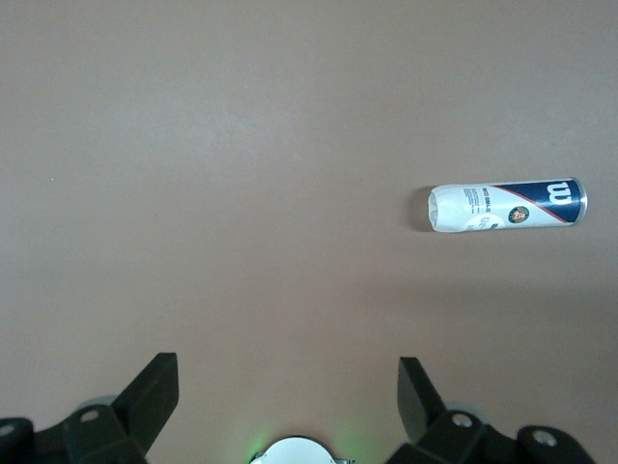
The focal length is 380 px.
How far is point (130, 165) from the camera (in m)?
0.65
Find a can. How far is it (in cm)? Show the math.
Pixel: (533, 203)
Opposite edges: (428, 210), (587, 200)
Apparent size = sqrt((587 - 428)^2 + (210 - 200)^2) = 159 px
Real size: about 22.8 cm
Distance = focal length * real size / apparent size = 380 * 22.8 / 159 = 54.5 cm
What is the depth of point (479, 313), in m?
0.65
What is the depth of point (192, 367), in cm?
70.3
